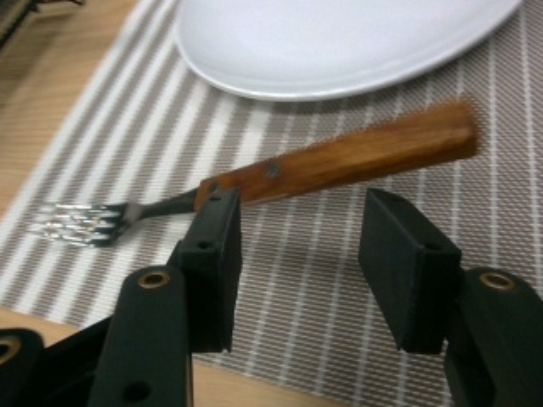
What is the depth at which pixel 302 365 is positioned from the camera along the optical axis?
5.05 inches

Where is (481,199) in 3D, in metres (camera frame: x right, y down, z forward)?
(0.079, -0.002, 0.139)

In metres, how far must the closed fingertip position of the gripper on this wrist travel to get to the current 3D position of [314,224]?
0.043

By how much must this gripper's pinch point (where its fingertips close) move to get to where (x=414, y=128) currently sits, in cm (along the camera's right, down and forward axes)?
(3.7, -3.0, 0.2)

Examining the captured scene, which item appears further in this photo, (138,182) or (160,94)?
(160,94)

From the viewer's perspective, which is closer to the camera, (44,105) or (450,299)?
(450,299)

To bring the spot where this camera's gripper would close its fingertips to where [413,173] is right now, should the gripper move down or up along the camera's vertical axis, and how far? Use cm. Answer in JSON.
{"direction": "up", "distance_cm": 1.9}

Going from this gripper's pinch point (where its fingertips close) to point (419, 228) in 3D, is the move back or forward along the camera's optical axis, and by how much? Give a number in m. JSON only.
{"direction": "back", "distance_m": 0.033}

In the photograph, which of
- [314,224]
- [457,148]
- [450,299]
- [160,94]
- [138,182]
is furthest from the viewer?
[160,94]

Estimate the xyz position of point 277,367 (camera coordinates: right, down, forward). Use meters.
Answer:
(0.002, 0.058, 0.130)

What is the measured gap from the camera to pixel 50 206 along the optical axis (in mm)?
209

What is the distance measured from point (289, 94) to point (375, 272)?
104 millimetres

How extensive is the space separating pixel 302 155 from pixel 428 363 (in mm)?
80

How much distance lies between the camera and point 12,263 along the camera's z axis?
0.639 ft

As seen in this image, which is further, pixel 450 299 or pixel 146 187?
pixel 146 187

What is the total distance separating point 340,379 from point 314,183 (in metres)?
0.066

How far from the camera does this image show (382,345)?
0.124 metres

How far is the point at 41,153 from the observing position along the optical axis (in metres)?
0.237

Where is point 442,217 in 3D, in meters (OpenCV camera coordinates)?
(0.064, 0.005, 0.140)

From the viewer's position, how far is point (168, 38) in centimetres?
26.1

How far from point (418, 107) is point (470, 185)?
46 mm

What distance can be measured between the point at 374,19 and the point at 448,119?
118mm

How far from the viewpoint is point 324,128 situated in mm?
178

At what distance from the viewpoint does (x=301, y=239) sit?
0.152 m

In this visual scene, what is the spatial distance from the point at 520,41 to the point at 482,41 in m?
0.015

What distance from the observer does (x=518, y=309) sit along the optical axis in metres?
0.061

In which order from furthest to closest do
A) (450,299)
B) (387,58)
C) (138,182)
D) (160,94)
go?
1. (160,94)
2. (138,182)
3. (387,58)
4. (450,299)
